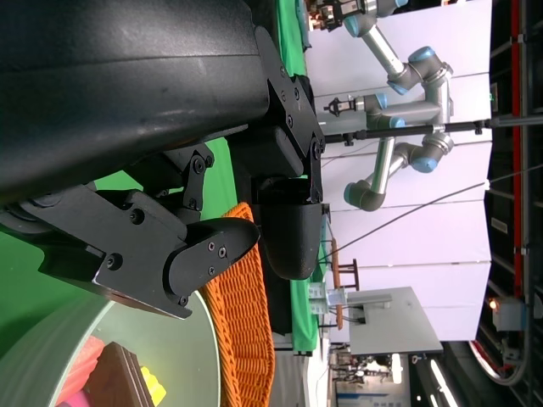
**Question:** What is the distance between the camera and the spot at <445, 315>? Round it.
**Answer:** About 225 cm.

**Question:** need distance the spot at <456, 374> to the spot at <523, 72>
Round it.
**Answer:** About 447 cm.

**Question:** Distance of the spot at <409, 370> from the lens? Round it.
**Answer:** About 538 cm.

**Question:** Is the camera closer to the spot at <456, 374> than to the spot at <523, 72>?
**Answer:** No.

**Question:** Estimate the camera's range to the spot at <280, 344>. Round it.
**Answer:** About 111 cm.

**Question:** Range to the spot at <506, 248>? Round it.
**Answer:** About 482 cm.

